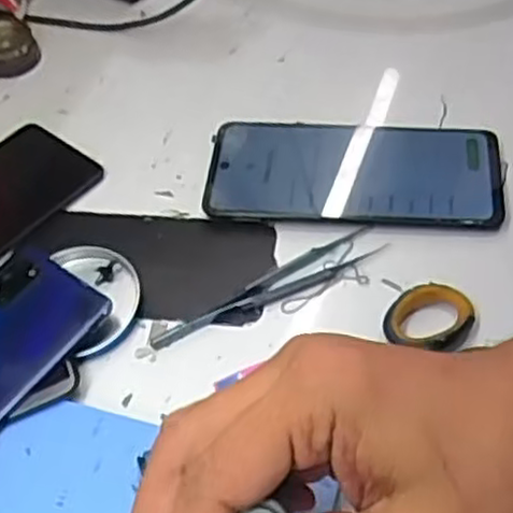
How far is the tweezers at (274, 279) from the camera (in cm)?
41.0
